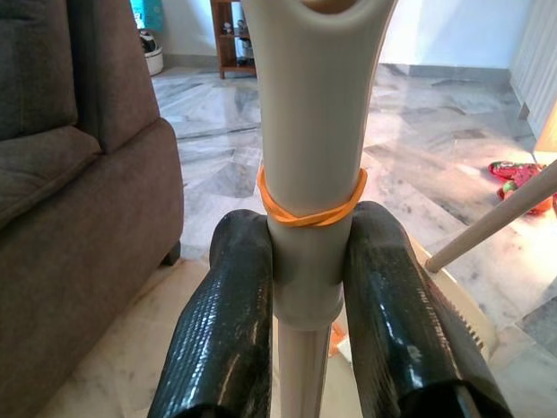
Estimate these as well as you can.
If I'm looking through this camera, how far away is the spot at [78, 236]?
70.3cm
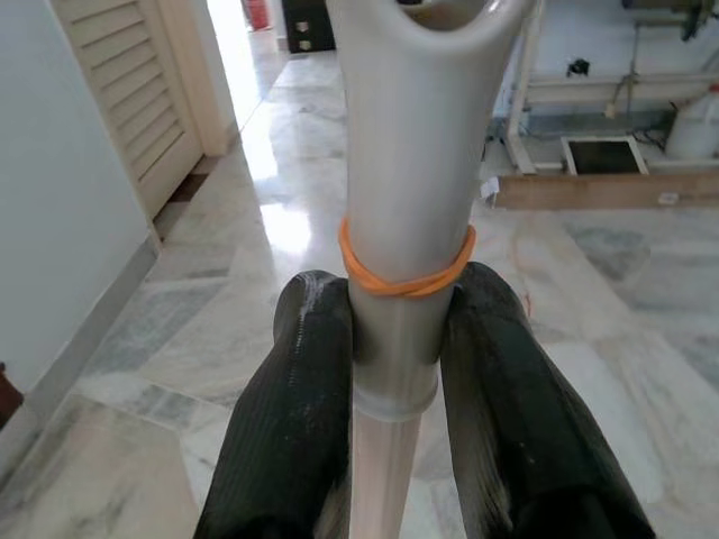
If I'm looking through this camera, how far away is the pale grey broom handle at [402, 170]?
6.5cm
